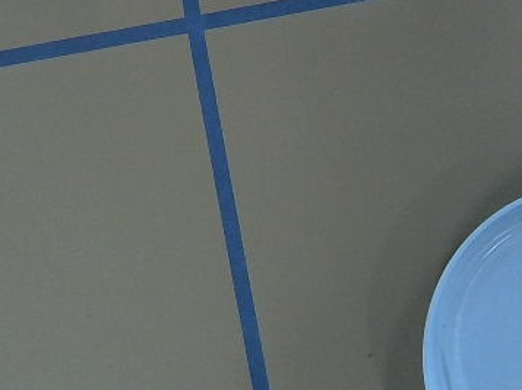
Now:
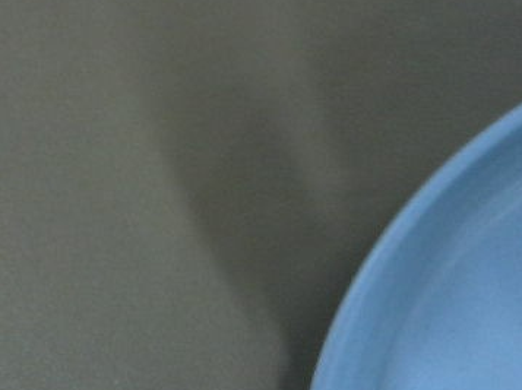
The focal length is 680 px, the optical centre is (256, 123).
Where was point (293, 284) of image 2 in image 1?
[442, 254]
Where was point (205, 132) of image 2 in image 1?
[418, 190]
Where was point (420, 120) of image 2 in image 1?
[498, 200]
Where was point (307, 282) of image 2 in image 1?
[447, 255]
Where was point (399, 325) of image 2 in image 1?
[482, 273]
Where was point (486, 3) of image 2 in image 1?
out of view
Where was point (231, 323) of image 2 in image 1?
[416, 265]
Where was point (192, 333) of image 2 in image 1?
[401, 266]
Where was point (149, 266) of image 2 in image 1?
[390, 236]
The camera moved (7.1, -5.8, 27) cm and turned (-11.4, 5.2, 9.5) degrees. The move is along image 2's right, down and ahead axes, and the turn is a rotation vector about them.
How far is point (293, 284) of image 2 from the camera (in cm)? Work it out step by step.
Same point in image 1: (442, 254)
Lens distortion: small
With the camera's turn undone = (442, 254) rotated by (11.4, -5.2, -9.5) degrees = (382, 90)
Shift in y = 90 - 284 = -194 px
Pixels from centre = 90 - 123 = -33 px
Depth = (focal length * move down - pixels from centre * move ahead) / shift = (680 * (-5.8) - (-33) * 27) / (-194) = (-3944 - (-891)) / (-194) = -3053 / (-194) = 15.7 cm
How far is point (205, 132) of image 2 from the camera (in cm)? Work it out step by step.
Same point in image 1: (418, 190)
Lens distortion: small
With the camera's turn undone = (418, 190) rotated by (11.4, -5.2, -9.5) degrees = (352, 33)
Shift in x = 352 - 205 = 147 px
Pixels from centre = 352 - 256 = 96 px
Depth = (focal length * move right - pixels from centre * move ahead) / shift = (680 * 7.1 - 96 * 27) / 147 = (4828 - 2592) / 147 = 2236 / 147 = 15.2 cm
